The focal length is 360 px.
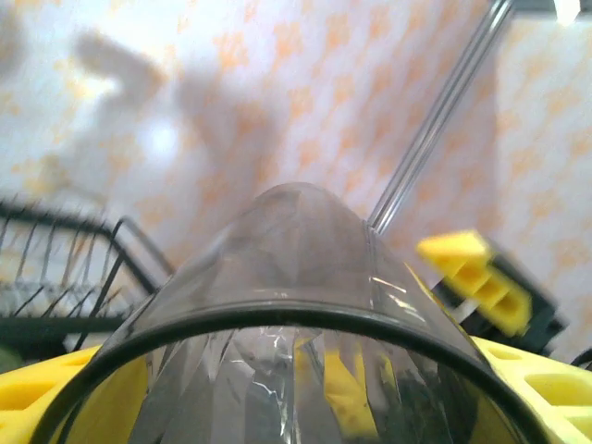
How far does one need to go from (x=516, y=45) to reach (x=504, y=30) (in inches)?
1.95

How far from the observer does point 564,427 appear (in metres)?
0.06

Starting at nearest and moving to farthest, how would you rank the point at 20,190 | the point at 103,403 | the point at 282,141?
the point at 103,403 → the point at 20,190 → the point at 282,141

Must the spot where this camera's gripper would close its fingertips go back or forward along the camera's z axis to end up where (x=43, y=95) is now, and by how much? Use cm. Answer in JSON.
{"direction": "forward", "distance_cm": 29.5}

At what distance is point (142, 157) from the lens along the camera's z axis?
48.0 cm

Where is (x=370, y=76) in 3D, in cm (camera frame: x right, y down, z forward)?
(14.2, -26.3, 65.0)

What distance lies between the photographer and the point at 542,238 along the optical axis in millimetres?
633

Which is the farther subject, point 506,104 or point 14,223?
point 506,104

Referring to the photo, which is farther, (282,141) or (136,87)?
(282,141)

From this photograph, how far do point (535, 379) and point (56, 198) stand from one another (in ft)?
1.65

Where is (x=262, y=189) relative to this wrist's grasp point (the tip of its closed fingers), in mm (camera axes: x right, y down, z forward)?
(-51, -92, 526)

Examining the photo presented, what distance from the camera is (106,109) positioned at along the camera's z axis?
16.94 inches

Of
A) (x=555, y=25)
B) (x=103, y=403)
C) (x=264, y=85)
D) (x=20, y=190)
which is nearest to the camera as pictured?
(x=103, y=403)

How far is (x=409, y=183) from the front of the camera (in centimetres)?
81.5

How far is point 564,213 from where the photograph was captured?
2.034 feet

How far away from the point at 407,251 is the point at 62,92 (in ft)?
2.22

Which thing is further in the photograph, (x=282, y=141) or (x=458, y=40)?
(x=458, y=40)

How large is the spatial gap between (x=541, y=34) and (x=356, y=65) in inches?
15.70

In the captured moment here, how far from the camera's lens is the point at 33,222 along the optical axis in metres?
0.42

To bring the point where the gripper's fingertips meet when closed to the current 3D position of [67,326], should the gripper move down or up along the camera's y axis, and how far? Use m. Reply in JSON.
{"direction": "down", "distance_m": 0.046}

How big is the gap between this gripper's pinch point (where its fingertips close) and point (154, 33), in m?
0.45

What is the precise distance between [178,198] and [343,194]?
0.35 m

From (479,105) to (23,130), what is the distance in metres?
0.79

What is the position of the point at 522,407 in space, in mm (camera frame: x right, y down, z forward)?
(40, 32, 62)

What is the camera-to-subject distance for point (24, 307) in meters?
0.47

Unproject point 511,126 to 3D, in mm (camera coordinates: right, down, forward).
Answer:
(432, -189, 707)

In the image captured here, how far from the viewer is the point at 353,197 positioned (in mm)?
772
